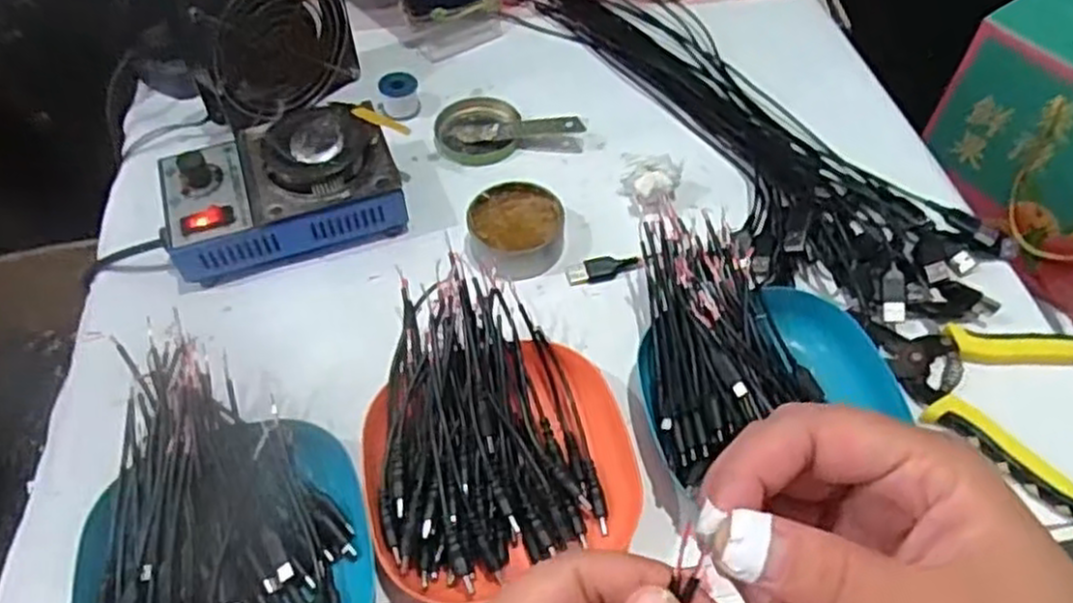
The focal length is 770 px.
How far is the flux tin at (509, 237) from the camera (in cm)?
51.6
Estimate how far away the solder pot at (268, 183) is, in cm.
51.7
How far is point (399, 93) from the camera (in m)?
0.583
